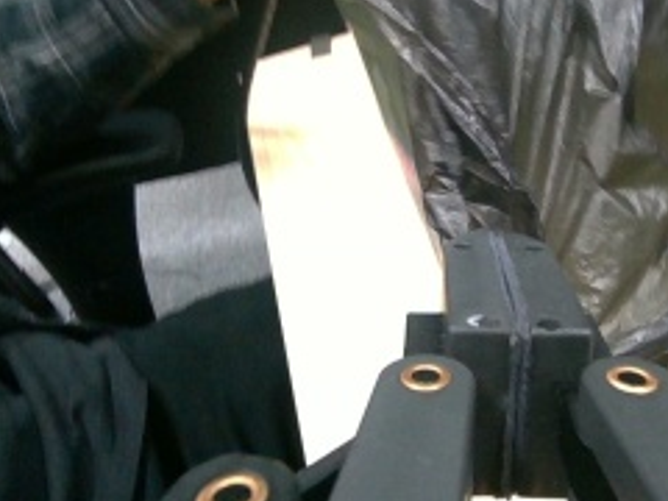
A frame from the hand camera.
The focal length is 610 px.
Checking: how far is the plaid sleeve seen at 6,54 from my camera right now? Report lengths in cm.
42.7 centimeters

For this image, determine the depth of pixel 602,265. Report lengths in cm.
16.1 centimeters

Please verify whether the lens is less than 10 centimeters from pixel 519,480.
yes

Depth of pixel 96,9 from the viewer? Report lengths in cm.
40.8 centimeters

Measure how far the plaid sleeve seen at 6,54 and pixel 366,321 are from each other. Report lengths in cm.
30.2 centimeters

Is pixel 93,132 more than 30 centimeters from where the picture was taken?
yes

